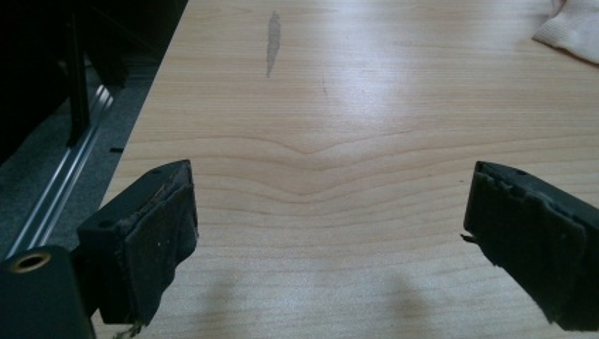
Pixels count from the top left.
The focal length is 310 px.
Q: Camera distance of the spot at (379, 325) (inches)? Round it. Say it as you would aloud.
A: Four inches.
Q: Order the spot at (356, 141) and the spot at (204, 240) by distance to the camera: which is closest?
A: The spot at (204, 240).
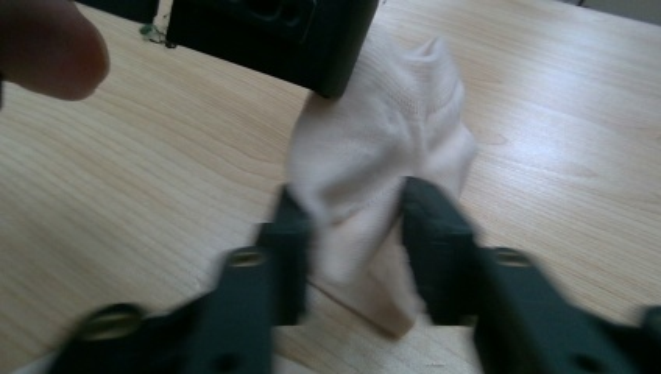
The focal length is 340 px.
Q: Camera distance of the spot at (426, 167) (inches)? Round it. Say it as you would aloud.
A: Four inches.
Q: Order the spot at (379, 331) and the spot at (368, 256) by distance to the camera: which is closest?
A: The spot at (368, 256).
